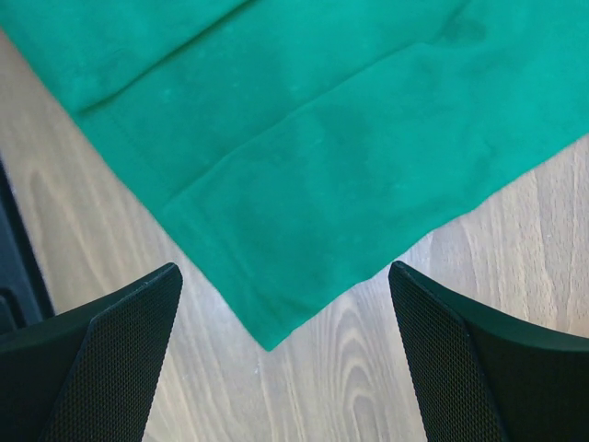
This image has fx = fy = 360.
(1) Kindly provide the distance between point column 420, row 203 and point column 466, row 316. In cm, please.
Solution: About 13.3 cm.
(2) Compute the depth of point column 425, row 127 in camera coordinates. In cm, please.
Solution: About 20.2 cm.
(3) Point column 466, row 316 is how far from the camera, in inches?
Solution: About 3.5 in.
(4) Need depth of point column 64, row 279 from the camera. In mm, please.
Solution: About 230 mm.
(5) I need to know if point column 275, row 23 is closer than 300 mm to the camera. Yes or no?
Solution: Yes.
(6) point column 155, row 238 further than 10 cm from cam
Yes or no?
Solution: Yes.
